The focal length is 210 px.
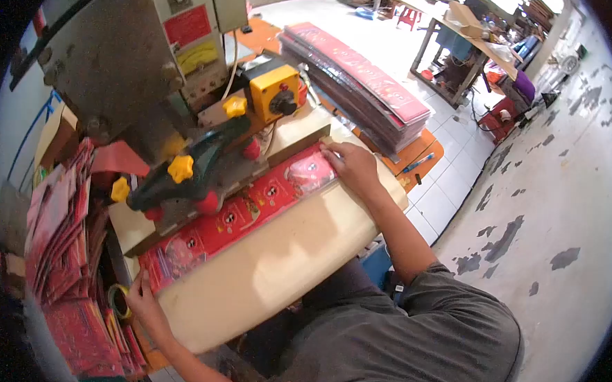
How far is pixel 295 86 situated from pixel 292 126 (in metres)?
0.226

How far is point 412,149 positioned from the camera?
52.9 centimetres

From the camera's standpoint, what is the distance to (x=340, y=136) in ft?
1.658

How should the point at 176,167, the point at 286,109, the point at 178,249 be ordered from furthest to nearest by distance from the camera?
the point at 178,249
the point at 286,109
the point at 176,167

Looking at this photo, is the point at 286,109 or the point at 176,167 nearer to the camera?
the point at 176,167

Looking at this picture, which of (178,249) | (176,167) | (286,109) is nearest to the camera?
(176,167)

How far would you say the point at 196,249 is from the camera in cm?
39.7

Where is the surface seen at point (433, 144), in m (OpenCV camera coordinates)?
(0.382, -0.140, 0.545)

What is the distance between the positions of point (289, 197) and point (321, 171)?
94 millimetres

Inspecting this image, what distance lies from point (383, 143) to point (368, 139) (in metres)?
0.041

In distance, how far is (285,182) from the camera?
46.1 centimetres

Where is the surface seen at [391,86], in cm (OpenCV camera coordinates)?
(21.3, -26.2, 45.5)

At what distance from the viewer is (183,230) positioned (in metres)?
0.413

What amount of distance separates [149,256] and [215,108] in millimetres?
371

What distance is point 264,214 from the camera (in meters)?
0.434

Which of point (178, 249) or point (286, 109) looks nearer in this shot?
point (286, 109)

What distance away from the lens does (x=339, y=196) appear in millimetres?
461

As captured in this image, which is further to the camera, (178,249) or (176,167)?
(178,249)

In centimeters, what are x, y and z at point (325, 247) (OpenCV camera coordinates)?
(3.9, 11.4, 41.7)

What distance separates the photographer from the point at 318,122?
535 millimetres

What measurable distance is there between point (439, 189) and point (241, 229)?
1551 mm

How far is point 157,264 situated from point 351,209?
0.461m

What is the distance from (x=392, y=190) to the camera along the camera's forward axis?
469 mm
